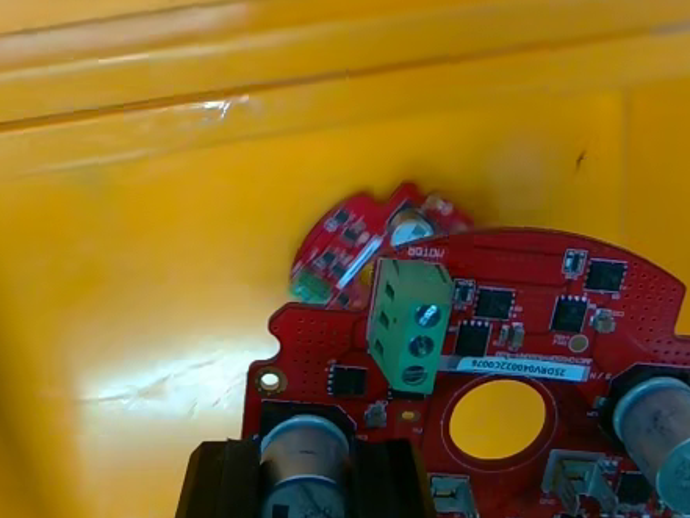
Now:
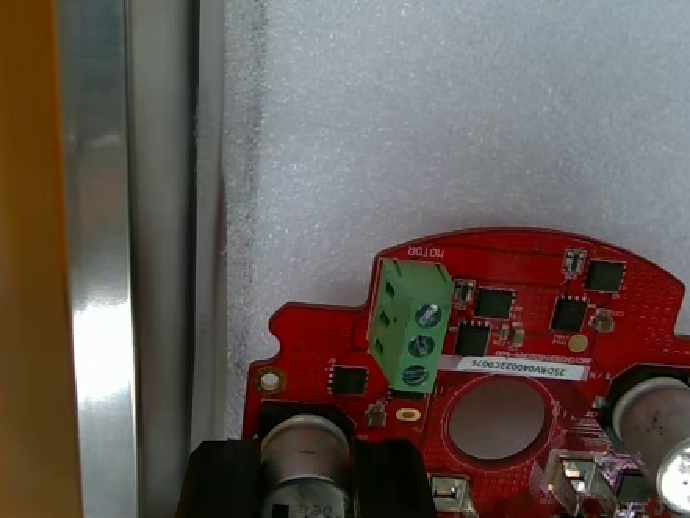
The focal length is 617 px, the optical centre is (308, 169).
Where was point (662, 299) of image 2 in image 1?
moved
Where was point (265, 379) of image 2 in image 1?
moved
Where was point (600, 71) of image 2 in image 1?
out of view
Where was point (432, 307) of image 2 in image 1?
moved
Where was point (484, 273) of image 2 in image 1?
moved
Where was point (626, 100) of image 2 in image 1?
out of view
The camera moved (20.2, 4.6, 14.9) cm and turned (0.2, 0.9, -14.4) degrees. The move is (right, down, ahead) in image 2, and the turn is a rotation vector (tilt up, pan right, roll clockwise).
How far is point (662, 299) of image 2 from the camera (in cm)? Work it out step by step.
Same point in image 1: it moved, so can't triangulate
Depth: about 11.3 cm
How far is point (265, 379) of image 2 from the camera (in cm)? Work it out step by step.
Same point in image 1: it moved, so can't triangulate
Depth: about 11.4 cm
